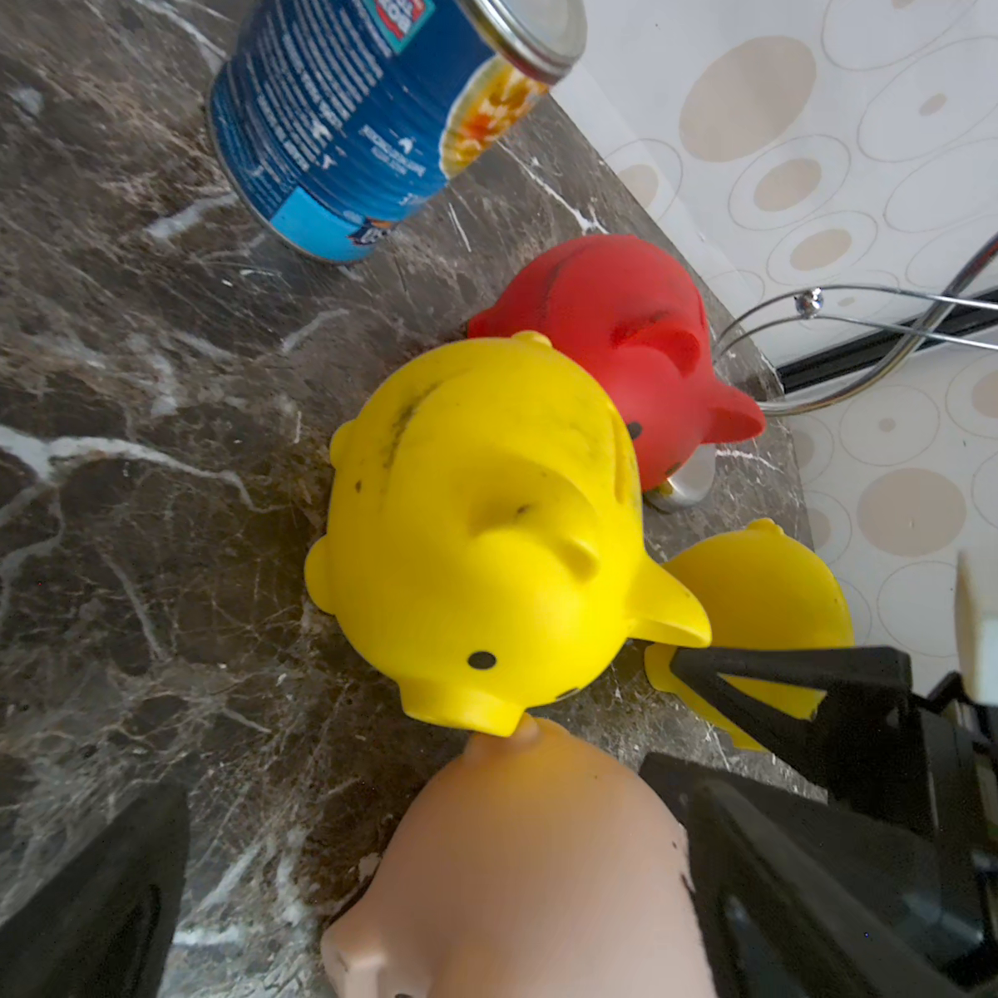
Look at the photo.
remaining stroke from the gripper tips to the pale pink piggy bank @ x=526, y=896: 0.8 inches
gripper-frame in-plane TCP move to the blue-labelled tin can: 0.9 inches to the left and 4.5 inches up
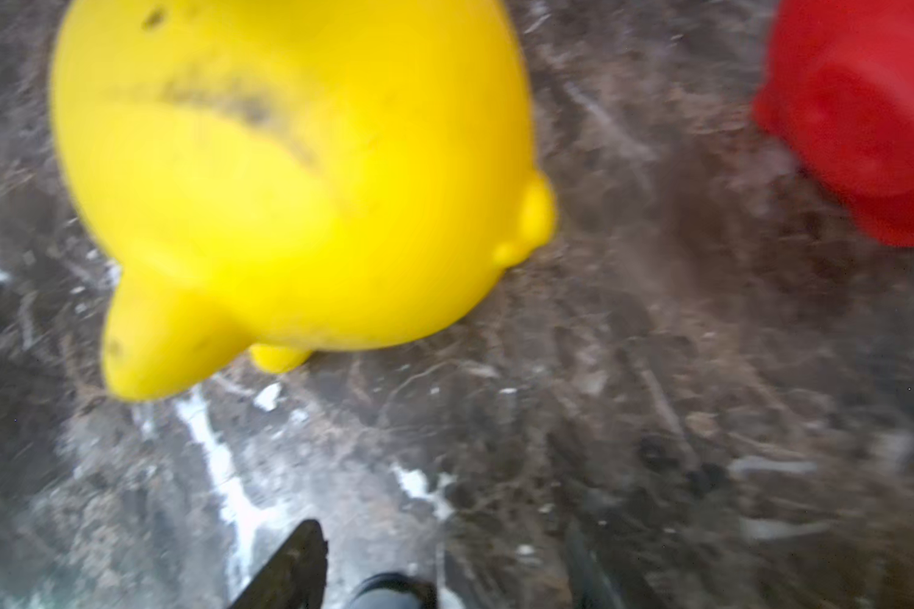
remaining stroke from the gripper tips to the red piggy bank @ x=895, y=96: 1.4 inches
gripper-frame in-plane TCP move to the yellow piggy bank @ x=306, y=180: 1.0 inches to the left and 2.9 inches up
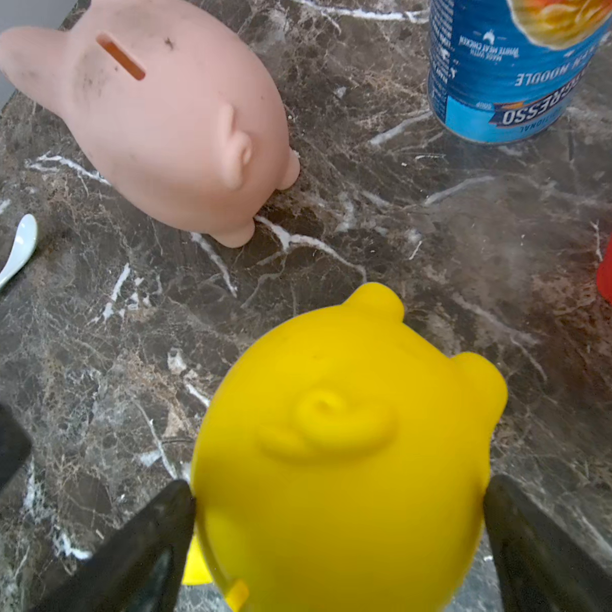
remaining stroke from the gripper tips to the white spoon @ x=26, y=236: 7.4 inches
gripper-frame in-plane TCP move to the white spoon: 9.4 inches to the left and 0.6 inches up
